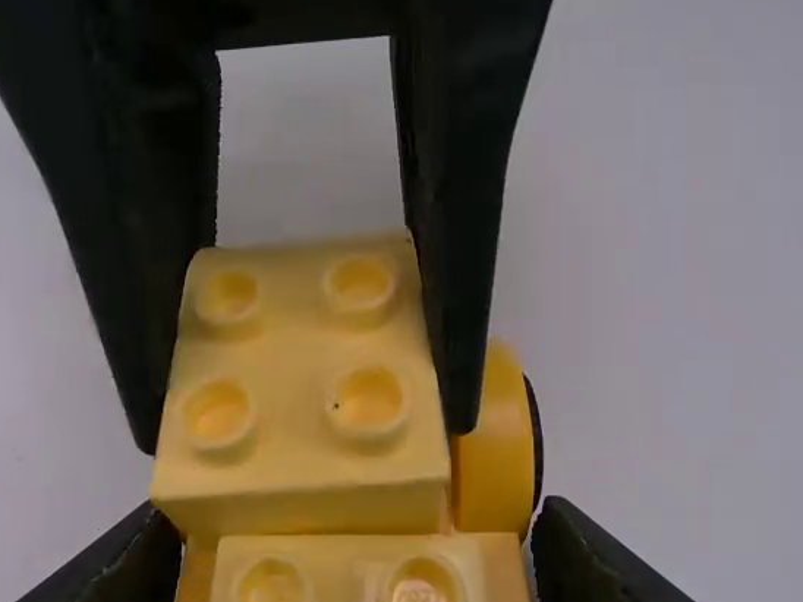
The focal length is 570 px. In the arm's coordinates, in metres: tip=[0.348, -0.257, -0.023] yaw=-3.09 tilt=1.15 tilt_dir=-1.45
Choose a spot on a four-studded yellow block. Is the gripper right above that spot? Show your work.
Four-studded yellow block: pixel (299, 365)
Going straight down, the gripper lands at: (349, 532)
Gap right in the image: about 0.000 m
Gap up in the image: about 0.010 m
Image right, in the arm's axes = (cos(yaw), sin(yaw)) = (cos(-3.09), sin(-3.09)) = (-0.999, -0.052)
Image up, in the arm's axes = (-sin(yaw), cos(yaw)) = (0.052, -0.999)
Move = gap right * image right + gap up * image up = 0.000 * (-0.999, -0.052) + 0.010 * (0.052, -0.999) = (0.001, -0.010) m
Target = tip + move = (0.348, -0.257) + (0.001, -0.010) = (0.349, -0.267) m
Distance to move = sqrt(0.001^2 + (-0.010)^2) = 0.010 m
Lined up (within 0.02 m)? 0.010 < 0.02, so yes
